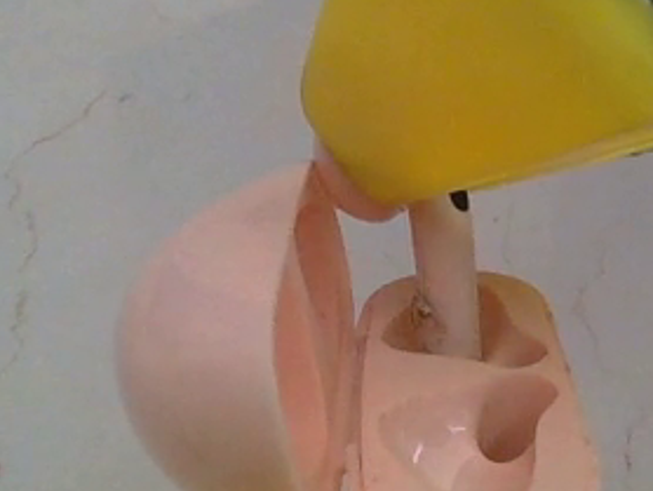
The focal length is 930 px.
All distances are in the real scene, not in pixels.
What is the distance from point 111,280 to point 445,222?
0.222 m

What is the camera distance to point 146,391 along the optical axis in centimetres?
7.1

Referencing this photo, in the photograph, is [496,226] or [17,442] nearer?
[17,442]

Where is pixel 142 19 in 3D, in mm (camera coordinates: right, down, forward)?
(-87, -108, 458)

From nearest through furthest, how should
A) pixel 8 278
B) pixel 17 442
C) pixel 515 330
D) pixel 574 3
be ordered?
1. pixel 574 3
2. pixel 515 330
3. pixel 17 442
4. pixel 8 278

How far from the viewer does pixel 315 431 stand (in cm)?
7.8

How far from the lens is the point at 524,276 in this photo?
0.953 feet

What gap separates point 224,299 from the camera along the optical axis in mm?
71

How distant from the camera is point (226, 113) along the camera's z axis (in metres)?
0.381

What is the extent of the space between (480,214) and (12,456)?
0.165 m

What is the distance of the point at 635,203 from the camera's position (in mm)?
323

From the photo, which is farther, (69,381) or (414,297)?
(69,381)

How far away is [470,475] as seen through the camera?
0.257ft

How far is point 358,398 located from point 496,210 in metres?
0.245

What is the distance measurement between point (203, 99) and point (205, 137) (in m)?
0.032

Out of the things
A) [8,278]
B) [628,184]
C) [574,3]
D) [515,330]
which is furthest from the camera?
[628,184]

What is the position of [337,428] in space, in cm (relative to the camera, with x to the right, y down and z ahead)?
(0.1, 1.6, 8.3)

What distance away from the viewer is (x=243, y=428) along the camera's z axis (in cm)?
6.7

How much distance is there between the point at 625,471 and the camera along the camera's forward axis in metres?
0.225

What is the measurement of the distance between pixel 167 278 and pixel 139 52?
1.219 feet

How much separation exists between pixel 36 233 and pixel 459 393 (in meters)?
0.257

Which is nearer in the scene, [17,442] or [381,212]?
[381,212]

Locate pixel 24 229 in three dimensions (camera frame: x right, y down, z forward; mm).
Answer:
(-97, -6, 319)
